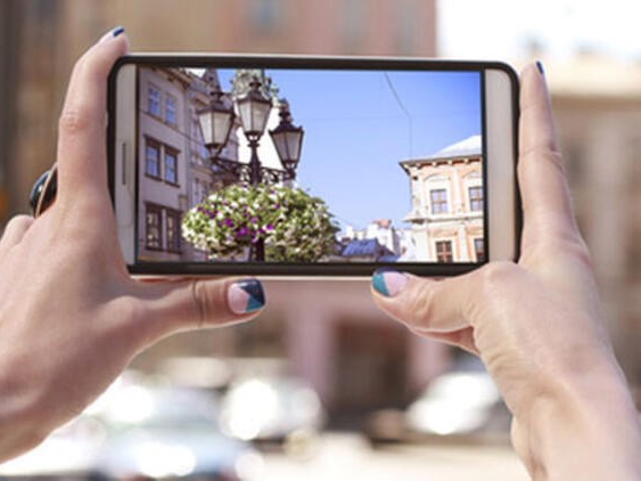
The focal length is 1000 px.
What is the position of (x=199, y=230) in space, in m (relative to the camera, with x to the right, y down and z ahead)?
(-0.26, -0.02, 2.17)

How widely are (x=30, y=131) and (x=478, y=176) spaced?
2328 centimetres

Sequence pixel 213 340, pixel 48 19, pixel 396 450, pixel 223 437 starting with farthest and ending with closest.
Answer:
pixel 213 340, pixel 48 19, pixel 396 450, pixel 223 437

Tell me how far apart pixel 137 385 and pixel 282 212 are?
12.1 meters

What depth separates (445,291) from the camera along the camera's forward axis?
1.98m

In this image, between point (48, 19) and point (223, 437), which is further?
point (48, 19)

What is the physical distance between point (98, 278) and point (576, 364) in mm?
898

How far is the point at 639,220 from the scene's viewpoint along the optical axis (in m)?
39.7

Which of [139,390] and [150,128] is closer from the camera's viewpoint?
[150,128]

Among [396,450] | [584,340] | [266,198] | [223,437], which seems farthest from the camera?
[396,450]

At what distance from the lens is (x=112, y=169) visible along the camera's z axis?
2131 millimetres

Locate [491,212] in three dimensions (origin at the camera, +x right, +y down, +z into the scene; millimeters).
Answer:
(368, -60, 2154)

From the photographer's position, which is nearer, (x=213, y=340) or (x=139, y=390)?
(x=139, y=390)

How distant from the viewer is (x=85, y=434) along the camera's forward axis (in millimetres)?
9898

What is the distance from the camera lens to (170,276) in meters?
2.17

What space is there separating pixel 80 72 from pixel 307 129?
49cm

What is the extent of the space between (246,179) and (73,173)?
40 centimetres

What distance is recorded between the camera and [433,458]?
1939 cm

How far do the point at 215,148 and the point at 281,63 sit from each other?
0.78ft

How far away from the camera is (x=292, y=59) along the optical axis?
211 cm

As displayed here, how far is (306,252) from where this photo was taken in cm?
218

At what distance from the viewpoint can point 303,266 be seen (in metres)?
2.17

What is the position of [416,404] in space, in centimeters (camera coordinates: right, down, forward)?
(211, 360, 2204)
